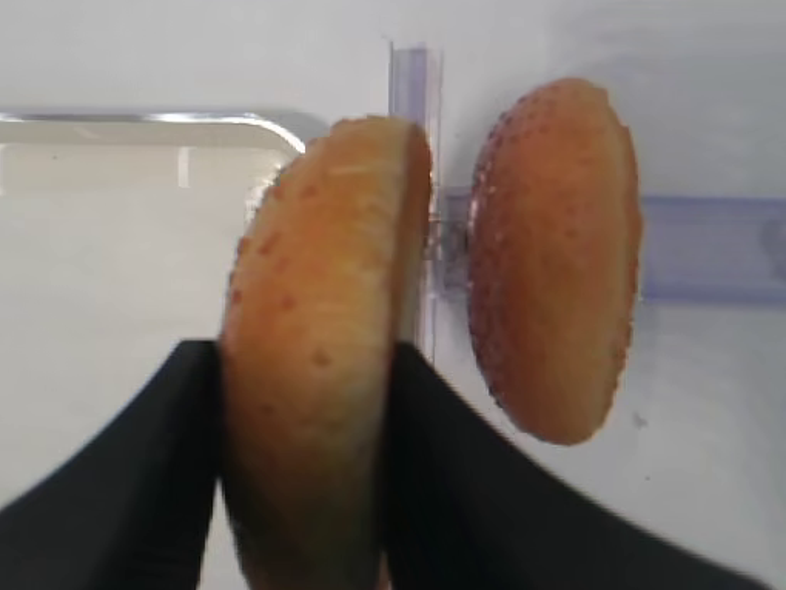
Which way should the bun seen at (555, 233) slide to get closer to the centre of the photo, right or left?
left
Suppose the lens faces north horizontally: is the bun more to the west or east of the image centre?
east
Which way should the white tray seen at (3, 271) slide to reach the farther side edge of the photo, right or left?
right
